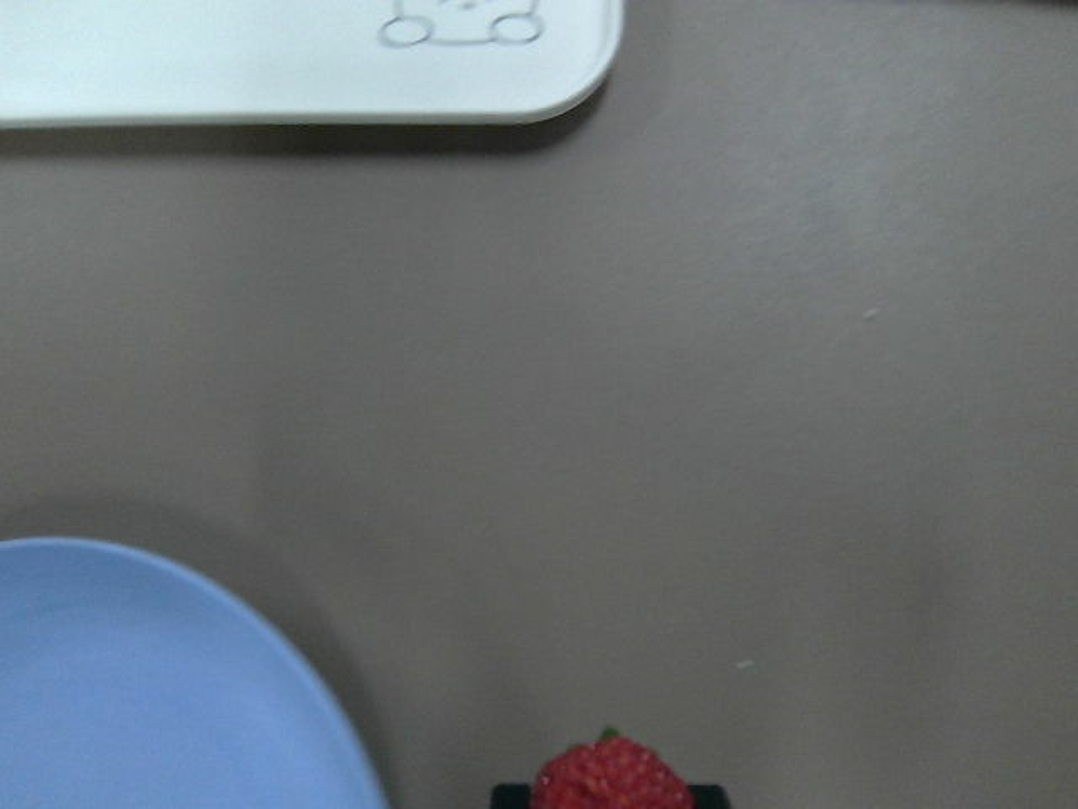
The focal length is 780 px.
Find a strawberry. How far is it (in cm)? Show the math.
Location: (610, 781)
Edge pixels: (539, 771), (674, 771)
Apparent size = 674 - 539 = 135 px
Physical size ≈ 2.5 cm
Depth = focal length · physical size / apparent size = 780 · 2.5 / 135 = 14.4 cm
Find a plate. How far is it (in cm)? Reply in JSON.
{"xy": [154, 676], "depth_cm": 24.5}
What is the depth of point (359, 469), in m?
0.254
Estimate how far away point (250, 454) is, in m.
0.260
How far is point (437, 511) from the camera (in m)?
0.249
